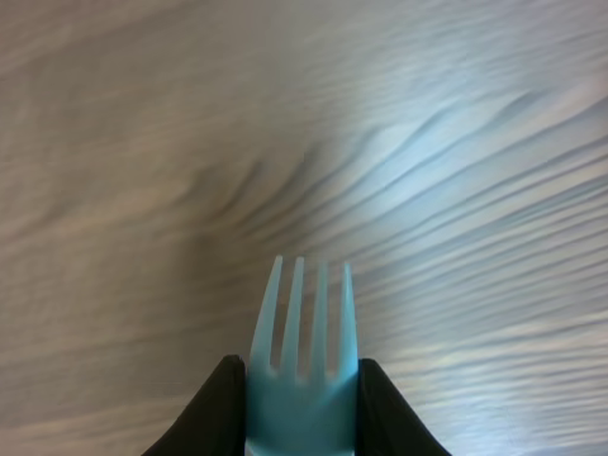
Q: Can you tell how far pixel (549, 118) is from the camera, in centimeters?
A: 20.5 cm
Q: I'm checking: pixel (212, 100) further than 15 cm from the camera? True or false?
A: True
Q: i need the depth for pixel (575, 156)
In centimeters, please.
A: 20.6 cm
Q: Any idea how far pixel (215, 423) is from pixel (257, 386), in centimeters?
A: 2.2 cm
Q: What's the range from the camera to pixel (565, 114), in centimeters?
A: 20.4 cm
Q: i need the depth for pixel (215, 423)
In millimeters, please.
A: 64 mm
